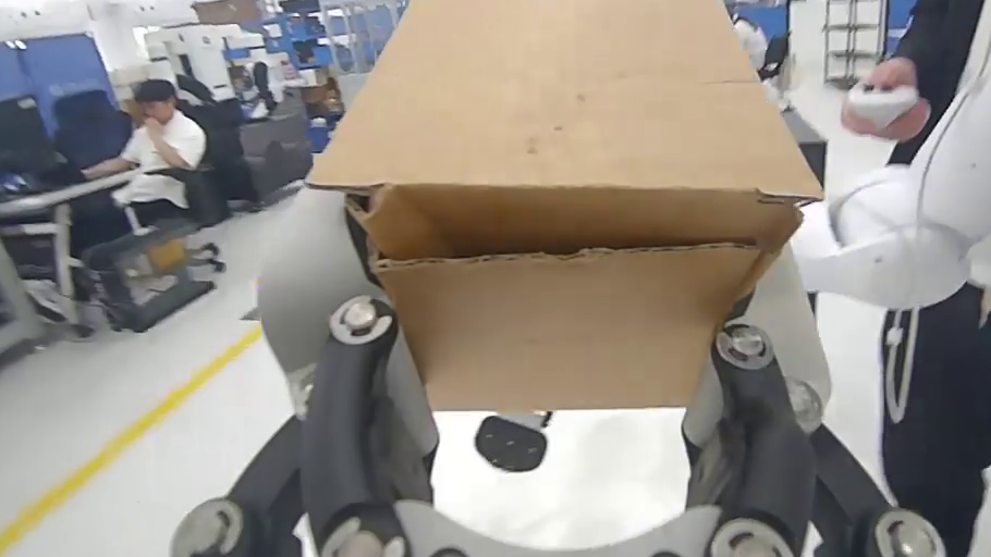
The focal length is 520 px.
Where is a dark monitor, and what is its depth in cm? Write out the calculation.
Pixel: (5, 133)
Opposite edges: (2, 100), (17, 173)
Size in pixels = √((17 - 2)² + (173 - 100)²) = 75 px
Actual size ≈ 33.8 cm
Depth = focal length × actual size / size in pixels = 520 × 33.8 / 75 = 234.3 cm
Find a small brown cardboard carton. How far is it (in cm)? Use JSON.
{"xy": [572, 176], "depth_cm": 8.4}
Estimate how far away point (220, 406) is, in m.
1.900
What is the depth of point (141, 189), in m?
2.790
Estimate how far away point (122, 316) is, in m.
2.495
